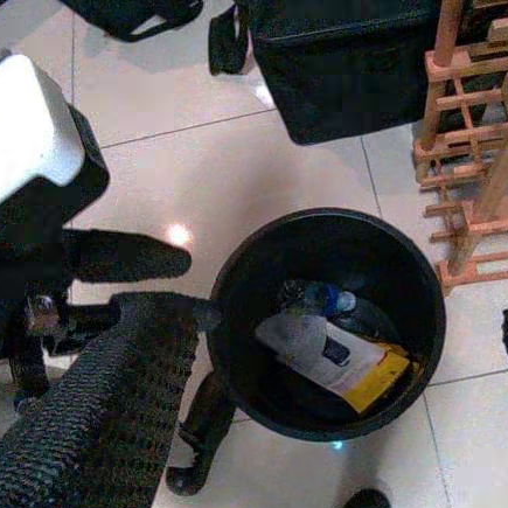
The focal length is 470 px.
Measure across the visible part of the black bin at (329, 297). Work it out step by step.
Physical span ≈ 23.8 cm
Edge pixels: (315, 440), (339, 209)
Apparent span = sqrt((339 - 315)^2 + (440 - 209)^2) = 232 px
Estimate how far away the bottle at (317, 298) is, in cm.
65.0
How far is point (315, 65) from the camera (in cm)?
62.2
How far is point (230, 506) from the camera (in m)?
0.65
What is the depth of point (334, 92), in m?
0.68
